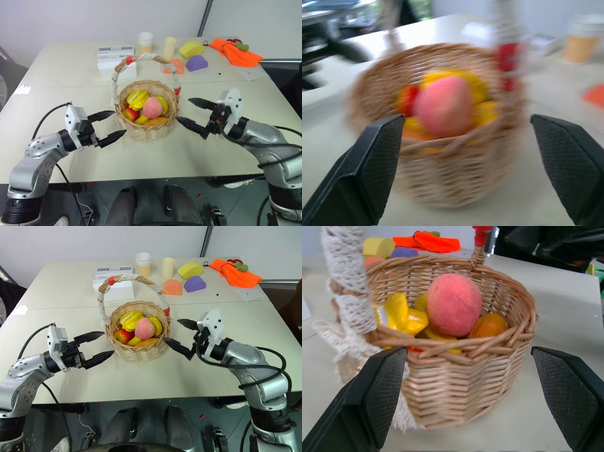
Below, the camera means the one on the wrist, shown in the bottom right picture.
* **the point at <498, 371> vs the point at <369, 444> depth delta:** 81 mm.
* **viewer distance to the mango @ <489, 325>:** 214 mm.
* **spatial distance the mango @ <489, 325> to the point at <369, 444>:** 173 mm.
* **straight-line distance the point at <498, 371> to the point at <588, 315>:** 340 mm.
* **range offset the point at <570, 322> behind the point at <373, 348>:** 234 mm.
